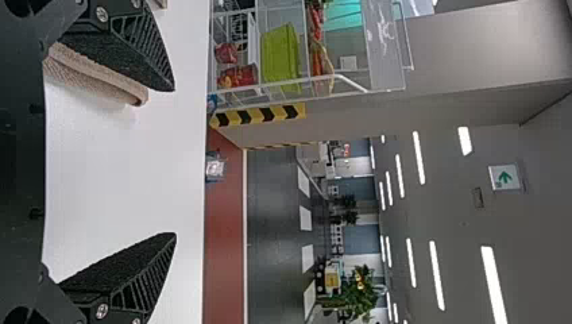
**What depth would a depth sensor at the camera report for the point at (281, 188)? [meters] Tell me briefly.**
About 4.97 metres.

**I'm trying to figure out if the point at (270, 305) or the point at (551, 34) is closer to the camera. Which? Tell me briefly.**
The point at (551, 34), I think.

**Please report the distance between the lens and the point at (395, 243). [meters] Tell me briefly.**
About 9.39 metres from the camera.

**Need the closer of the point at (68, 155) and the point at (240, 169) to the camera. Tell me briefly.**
the point at (68, 155)

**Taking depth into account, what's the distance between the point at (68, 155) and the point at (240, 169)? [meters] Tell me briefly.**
~2.85 metres

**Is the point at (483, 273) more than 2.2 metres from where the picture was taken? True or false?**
true

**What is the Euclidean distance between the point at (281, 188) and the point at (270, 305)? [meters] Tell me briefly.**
That's roughly 1.89 metres.

